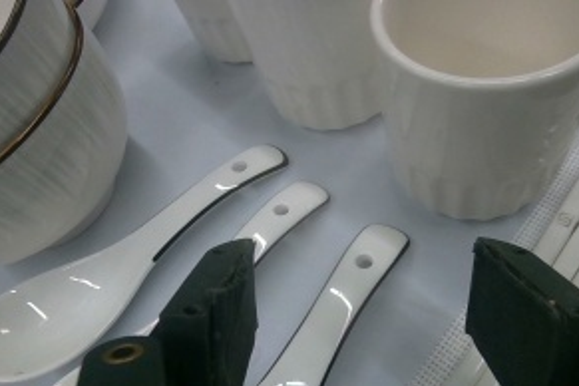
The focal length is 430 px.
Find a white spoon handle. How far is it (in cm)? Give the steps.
Pixel: (261, 160)
Opposite edges: (140, 248), (275, 149)
Apparent span = √((275 − 140)² + (248 − 149)²) = 167 px
Real span ≈ 6.7 cm
Distance = focal length × real span / apparent span = 430 × 6.7 / 167 = 17.3 cm
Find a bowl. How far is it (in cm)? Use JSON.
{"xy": [34, 193], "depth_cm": 13.8}
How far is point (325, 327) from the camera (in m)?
0.144
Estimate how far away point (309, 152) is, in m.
0.185
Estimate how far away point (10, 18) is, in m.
0.115
